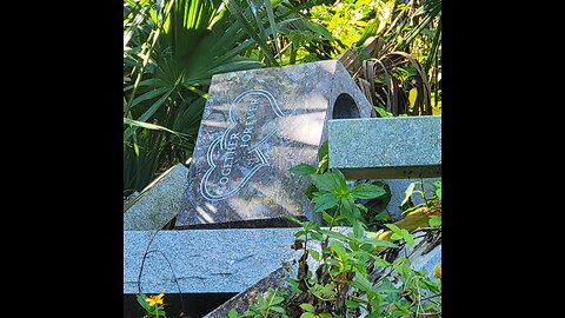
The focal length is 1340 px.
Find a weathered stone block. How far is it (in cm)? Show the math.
Pixel: (265, 140)
Opposite edges: (185, 227), (336, 60)
Size in the image = sqrt((336 - 185)^2 + (227 - 60)^2) = 225 px
Physical size ≈ 62.0 cm
Depth = focal length * physical size / size in the image = 1340 * 62.0 / 225 = 369.2 cm
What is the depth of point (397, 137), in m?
3.13
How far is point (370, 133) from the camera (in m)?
3.15
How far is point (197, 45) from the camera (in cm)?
442.7
